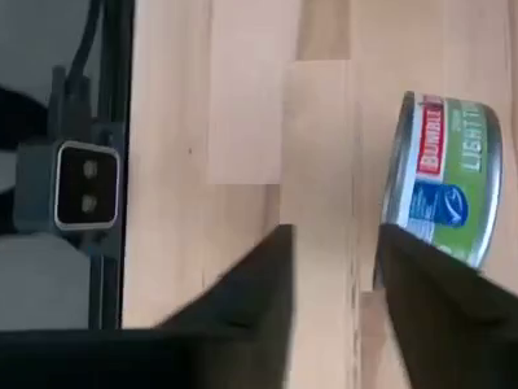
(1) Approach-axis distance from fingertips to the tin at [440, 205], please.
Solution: The tin at [440, 205]: 1.9 cm.
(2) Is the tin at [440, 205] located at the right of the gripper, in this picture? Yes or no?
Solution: Yes
